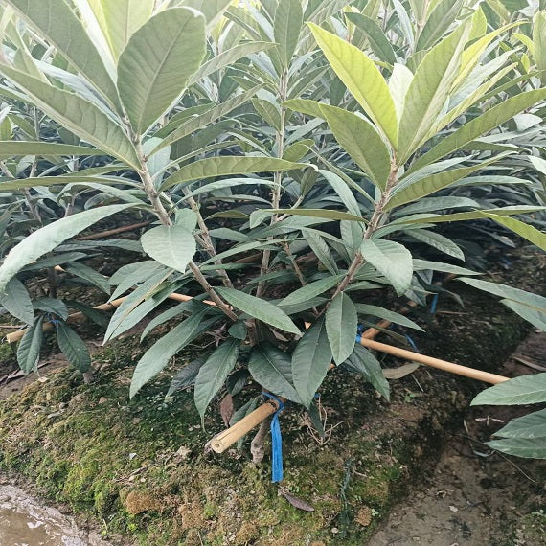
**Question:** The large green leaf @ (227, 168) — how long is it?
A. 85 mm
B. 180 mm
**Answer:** B.

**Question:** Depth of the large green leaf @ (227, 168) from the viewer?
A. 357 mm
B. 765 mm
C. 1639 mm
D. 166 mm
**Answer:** B.

